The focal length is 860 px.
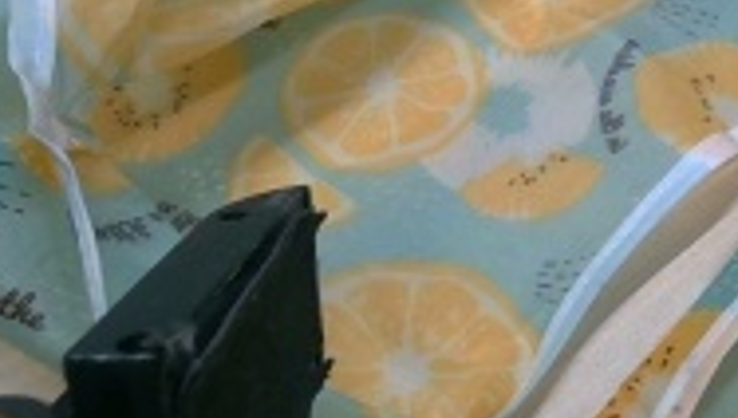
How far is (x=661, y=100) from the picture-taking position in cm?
18.6

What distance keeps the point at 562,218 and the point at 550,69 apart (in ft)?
0.147

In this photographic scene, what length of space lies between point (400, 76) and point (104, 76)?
0.226 feet

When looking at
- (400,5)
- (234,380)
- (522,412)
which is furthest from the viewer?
(400,5)

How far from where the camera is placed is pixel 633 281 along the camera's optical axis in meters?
0.166

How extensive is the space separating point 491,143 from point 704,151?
48 millimetres

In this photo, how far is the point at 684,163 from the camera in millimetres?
173

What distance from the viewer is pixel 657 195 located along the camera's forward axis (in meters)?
0.170

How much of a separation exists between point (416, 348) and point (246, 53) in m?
0.094

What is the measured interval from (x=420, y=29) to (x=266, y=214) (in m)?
0.134

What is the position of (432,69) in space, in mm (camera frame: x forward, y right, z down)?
(213, 16, -35)

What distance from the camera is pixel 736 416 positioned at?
0.145 m

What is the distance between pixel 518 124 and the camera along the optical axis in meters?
0.196

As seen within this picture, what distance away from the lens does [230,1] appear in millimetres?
193

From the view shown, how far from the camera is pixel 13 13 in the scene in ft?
0.545

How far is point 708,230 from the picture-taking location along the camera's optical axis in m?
0.170

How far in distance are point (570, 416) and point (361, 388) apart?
0.039m

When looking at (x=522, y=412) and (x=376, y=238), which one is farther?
(x=376, y=238)

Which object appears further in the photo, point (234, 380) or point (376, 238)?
point (376, 238)

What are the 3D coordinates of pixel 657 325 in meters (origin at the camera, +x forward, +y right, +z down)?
(0.161, 0.056, 0.023)

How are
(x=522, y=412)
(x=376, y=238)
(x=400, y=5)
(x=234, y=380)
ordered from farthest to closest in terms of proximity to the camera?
(x=400, y=5) → (x=376, y=238) → (x=522, y=412) → (x=234, y=380)

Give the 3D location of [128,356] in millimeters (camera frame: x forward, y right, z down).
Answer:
(71, -18, 11)

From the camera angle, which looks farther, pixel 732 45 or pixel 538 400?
pixel 732 45
